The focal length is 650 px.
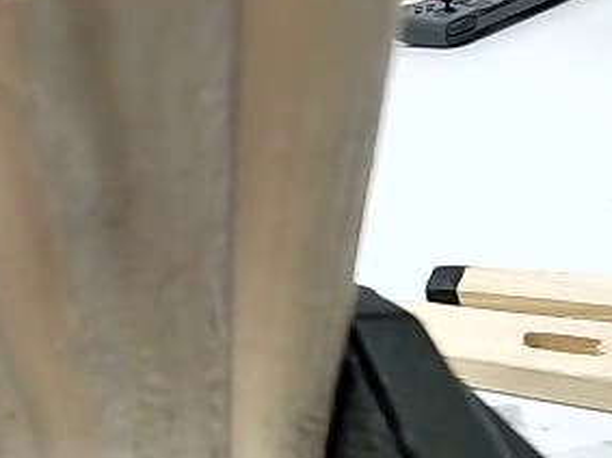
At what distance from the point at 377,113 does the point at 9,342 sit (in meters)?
0.038

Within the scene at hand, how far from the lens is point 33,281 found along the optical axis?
2.07 inches

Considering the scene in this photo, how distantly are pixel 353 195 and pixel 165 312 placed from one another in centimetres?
1.9

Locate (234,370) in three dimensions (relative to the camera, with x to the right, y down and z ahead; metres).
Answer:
(-0.007, 0.013, 0.060)

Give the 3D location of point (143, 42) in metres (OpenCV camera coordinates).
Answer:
(-0.012, -0.014, 0.049)

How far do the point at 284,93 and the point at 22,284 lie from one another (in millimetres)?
27

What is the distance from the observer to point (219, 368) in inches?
2.34

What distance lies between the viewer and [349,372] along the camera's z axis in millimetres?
67

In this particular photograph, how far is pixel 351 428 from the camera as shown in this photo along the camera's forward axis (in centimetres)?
6.6

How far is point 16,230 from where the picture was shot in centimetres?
5.1

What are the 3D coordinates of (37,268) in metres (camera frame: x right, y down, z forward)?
(-0.023, 0.003, 0.052)

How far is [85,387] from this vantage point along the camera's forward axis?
2.24 inches

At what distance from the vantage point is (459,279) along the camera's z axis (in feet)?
1.110

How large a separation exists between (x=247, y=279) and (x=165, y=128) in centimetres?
1.5

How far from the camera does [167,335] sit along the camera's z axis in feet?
0.186

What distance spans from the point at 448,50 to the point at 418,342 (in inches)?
28.24

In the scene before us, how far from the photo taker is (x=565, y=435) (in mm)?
262

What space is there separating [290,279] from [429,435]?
0.72 inches
